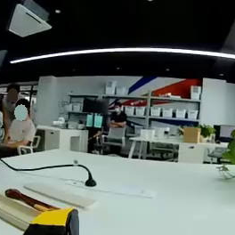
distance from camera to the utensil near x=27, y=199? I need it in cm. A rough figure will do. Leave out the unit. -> 40
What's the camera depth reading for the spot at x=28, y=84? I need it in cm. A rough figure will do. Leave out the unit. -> 592
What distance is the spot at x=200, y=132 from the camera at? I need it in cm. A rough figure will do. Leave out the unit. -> 287
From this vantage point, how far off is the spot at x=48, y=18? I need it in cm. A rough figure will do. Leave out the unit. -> 299
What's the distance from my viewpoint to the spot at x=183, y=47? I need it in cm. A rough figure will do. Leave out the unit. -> 370
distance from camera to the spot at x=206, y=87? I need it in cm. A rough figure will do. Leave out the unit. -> 475
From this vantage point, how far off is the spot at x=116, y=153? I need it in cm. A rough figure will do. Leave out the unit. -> 450
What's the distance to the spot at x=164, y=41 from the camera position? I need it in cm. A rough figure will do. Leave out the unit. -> 377
